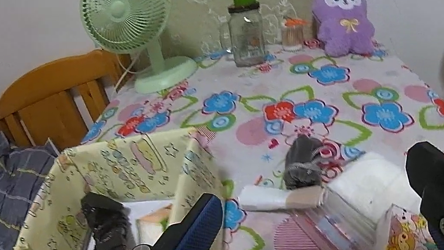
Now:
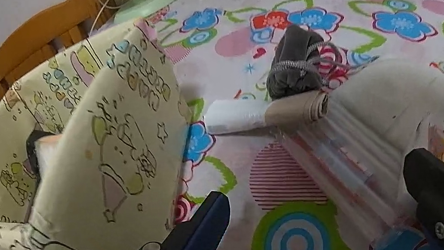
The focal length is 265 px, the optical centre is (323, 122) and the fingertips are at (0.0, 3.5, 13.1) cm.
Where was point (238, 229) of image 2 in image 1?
out of view
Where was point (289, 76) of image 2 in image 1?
[300, 173]
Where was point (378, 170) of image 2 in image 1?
[358, 238]
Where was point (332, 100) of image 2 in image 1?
[329, 190]
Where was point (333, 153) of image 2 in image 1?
[329, 227]
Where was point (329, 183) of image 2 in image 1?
[327, 246]
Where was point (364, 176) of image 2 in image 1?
[349, 242]
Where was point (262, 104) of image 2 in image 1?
[282, 193]
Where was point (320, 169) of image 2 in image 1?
[321, 237]
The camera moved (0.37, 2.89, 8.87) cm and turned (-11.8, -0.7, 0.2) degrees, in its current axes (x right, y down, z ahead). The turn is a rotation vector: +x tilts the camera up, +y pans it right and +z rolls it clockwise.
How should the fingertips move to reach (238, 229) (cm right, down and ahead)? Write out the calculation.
Match in image 1: out of view, so can't triangulate
Estimated depth ~ 14.1 cm
Right of the camera ~ -4.9 cm
Down from the camera ~ 6.3 cm
From the fingertips = (right, down, depth) - fingertips = (-4.9, 6.3, 14.1) - (0.0, 3.5, 13.1) = (-4.9, 2.8, 1.0) cm
Between the fingers? no
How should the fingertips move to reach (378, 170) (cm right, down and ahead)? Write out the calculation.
Match in image 1: (358, 238)
Lens distortion: too large to triangulate
Estimated depth ~ 14.4 cm
Right of the camera = (x - centre x) * depth / focal length = (378 - 323) * 14.4 / 265 = 3.0 cm
Down from the camera = (y - centre y) * depth / focal length = (170 - 122) * 14.4 / 265 = 2.6 cm
From the fingertips = (right, down, depth) - fingertips = (3.0, 2.6, 14.4) - (0.0, 3.5, 13.1) = (3.0, -0.9, 1.3) cm
Between the fingers? maybe
